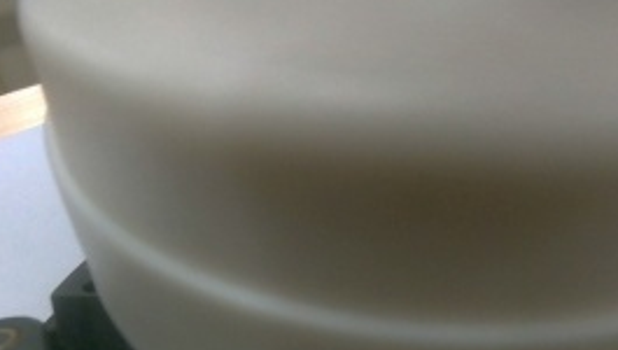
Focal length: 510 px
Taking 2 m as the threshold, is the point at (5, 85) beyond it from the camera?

no

